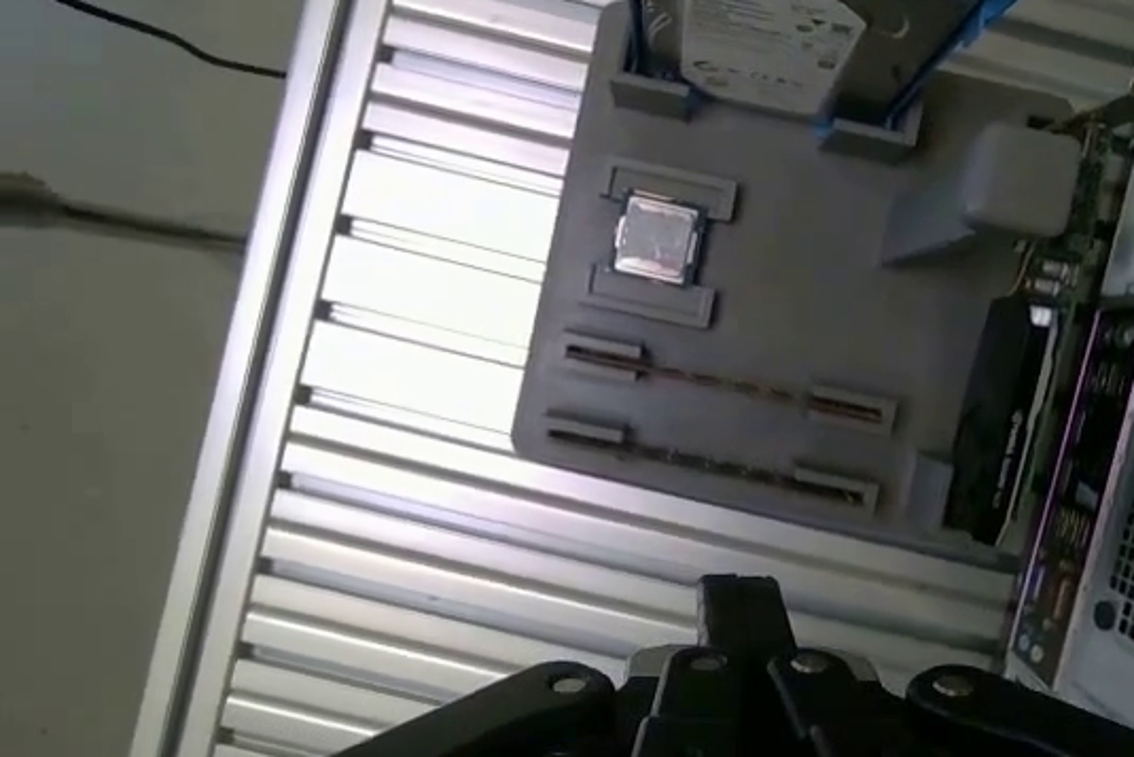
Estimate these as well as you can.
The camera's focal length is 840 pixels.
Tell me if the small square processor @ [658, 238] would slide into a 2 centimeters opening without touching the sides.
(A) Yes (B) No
B
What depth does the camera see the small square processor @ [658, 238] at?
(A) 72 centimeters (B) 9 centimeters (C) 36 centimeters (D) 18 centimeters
C
